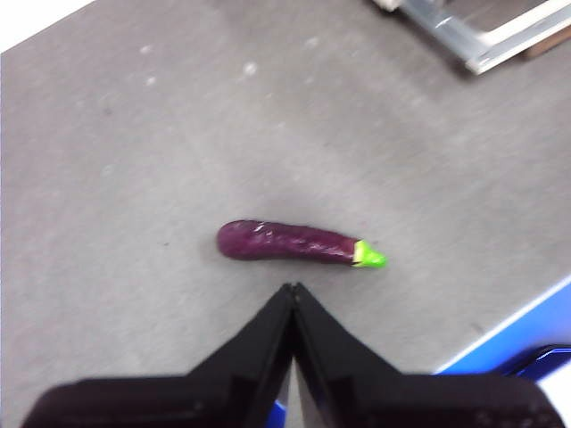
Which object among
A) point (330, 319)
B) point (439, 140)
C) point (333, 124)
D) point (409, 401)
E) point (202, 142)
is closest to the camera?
point (409, 401)

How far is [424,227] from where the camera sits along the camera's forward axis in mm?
400

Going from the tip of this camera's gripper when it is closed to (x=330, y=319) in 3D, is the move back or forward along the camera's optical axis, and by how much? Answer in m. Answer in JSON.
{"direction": "back", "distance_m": 0.021}

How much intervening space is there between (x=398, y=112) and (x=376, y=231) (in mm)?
150

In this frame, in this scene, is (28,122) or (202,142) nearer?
(202,142)

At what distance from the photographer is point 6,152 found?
589 mm

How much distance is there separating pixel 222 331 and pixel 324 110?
28.0 cm

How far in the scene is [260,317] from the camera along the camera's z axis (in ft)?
0.339

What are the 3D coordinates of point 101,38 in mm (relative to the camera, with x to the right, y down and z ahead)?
(-307, -284, 656)

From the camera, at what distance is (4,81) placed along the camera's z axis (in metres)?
0.666

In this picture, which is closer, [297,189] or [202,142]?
[297,189]

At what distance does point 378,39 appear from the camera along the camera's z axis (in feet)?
1.711

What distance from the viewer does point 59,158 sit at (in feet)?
1.835

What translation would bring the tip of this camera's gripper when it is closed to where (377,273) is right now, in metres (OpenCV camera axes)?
(0.082, 0.027, 0.268)

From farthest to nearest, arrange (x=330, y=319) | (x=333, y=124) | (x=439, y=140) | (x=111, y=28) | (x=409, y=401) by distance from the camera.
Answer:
(x=111, y=28), (x=333, y=124), (x=439, y=140), (x=330, y=319), (x=409, y=401)

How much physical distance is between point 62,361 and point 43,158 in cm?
29.1

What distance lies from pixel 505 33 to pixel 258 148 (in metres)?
0.294

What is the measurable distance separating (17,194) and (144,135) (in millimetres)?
191

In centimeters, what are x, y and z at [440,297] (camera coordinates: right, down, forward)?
(13.4, 7.5, 36.9)

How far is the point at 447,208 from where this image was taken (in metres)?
0.403

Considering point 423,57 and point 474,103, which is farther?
point 423,57

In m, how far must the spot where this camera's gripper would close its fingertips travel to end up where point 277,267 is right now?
0.296

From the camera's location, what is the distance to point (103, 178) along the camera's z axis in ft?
1.721

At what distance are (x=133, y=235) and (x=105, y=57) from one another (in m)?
0.328

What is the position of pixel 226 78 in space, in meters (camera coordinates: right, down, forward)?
(-0.090, -0.187, 0.554)

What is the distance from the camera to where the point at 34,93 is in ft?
2.080

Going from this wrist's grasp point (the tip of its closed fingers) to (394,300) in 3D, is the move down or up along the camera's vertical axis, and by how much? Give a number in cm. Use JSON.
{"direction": "down", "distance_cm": 5.1}
